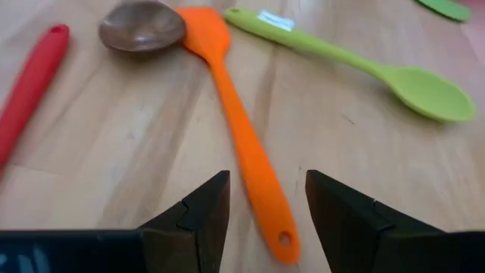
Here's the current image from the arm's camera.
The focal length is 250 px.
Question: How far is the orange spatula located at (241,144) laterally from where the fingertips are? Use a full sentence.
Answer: Taken left-right from the claw, the orange spatula located at (241,144) is located 0.012 meters to the left.

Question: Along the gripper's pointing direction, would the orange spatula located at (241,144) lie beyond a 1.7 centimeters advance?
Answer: Yes

